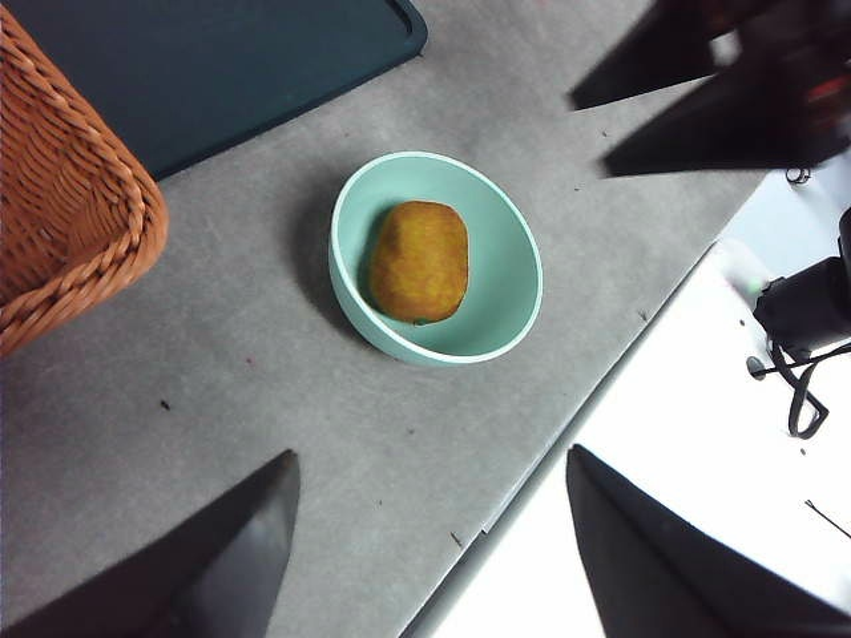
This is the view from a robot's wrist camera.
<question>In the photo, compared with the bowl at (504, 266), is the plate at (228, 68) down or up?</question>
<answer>Up.</answer>
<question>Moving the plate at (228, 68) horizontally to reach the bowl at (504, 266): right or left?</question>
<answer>Right.</answer>
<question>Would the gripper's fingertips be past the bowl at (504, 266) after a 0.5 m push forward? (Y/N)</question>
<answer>Y.</answer>
